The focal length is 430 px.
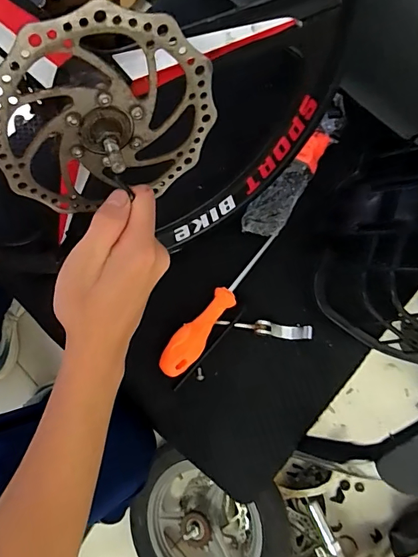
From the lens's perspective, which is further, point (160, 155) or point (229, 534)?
point (229, 534)

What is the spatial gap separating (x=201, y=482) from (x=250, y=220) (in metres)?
0.602

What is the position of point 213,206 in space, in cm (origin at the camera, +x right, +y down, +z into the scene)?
(0.0, -7.6, 46.3)

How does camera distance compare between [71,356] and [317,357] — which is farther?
[317,357]

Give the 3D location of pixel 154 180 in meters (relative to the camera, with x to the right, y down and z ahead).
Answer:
(-0.047, -0.076, 0.334)

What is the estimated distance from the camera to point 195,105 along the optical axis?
11.51 inches

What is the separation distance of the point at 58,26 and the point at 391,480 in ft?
1.152

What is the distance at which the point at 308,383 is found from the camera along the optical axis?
46.1 cm

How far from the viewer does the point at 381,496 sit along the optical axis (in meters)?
0.887

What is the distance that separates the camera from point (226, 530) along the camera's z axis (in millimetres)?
803

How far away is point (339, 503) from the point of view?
2.923 ft

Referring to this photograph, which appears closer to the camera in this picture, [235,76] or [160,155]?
[160,155]

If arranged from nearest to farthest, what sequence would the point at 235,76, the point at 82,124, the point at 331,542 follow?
the point at 82,124, the point at 235,76, the point at 331,542

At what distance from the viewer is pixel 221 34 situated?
31.2 centimetres

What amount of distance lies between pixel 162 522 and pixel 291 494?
9.62 inches

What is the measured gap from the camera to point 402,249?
432 mm

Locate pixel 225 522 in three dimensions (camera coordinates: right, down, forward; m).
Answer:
(0.021, 0.459, 0.808)

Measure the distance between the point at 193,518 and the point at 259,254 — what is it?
20.51 inches

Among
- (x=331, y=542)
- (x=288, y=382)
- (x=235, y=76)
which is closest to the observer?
(x=235, y=76)

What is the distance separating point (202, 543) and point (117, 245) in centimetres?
65.8

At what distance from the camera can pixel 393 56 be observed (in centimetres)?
48.5

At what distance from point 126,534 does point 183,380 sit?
46.6 cm

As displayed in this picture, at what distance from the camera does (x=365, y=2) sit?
0.458m
